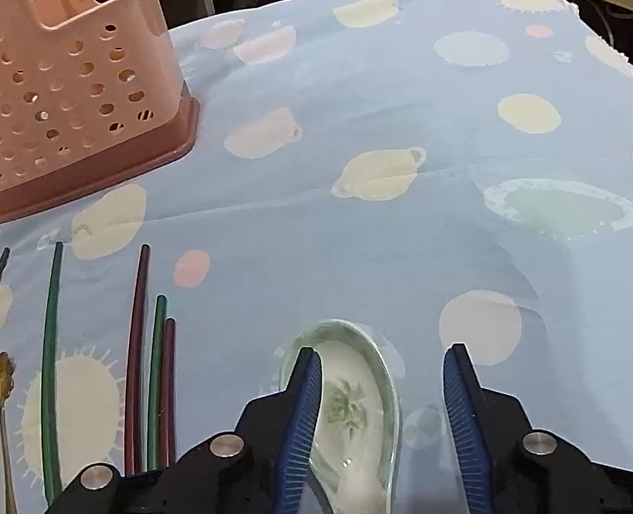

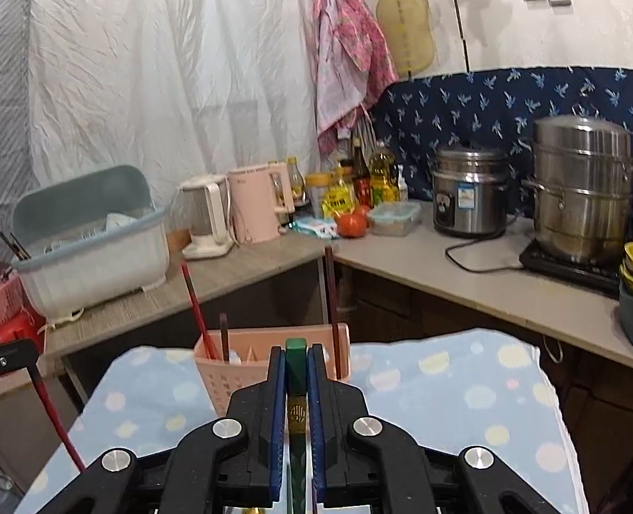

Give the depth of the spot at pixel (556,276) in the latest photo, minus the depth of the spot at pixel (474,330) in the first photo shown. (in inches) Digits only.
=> 22.2
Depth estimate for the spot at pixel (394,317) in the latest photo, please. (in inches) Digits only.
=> 42.4
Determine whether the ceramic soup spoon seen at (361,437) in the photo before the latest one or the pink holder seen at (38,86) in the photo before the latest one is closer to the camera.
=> ceramic soup spoon
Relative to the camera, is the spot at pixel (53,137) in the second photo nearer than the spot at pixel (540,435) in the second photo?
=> no
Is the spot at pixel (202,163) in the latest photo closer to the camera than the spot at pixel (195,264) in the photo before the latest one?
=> no
